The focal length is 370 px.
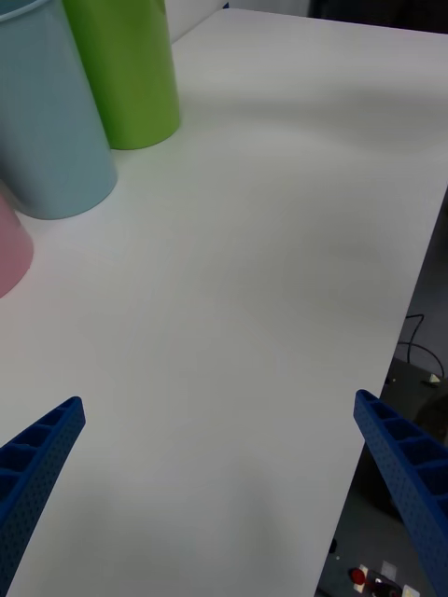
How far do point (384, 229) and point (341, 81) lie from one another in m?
0.366

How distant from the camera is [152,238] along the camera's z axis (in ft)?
1.501

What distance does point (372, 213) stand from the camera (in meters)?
0.458

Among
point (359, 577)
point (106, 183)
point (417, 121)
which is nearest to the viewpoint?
point (106, 183)

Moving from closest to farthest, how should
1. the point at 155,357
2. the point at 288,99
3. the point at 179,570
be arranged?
1. the point at 179,570
2. the point at 155,357
3. the point at 288,99

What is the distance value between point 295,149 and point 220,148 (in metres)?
0.111

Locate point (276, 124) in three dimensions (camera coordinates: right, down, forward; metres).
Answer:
(0.086, -0.280, 0.580)

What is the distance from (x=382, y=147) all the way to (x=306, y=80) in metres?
0.227

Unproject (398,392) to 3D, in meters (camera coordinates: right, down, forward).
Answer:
(0.459, 0.241, 0.955)

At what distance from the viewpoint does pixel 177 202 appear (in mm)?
491

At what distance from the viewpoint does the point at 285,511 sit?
28.4 cm

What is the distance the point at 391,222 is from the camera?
44.7 centimetres

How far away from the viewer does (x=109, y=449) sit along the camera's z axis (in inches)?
12.63

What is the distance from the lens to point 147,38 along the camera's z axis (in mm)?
455

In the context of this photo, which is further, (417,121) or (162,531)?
(417,121)

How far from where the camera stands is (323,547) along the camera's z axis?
0.269 meters

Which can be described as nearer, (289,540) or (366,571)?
(289,540)

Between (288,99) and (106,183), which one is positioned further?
(288,99)

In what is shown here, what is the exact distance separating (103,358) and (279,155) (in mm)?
377

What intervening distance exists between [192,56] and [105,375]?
0.685 meters

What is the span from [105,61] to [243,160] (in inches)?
8.45

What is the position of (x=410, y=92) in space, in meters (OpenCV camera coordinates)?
(0.315, -0.350, 0.611)

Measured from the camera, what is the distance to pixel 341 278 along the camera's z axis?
15.96 inches
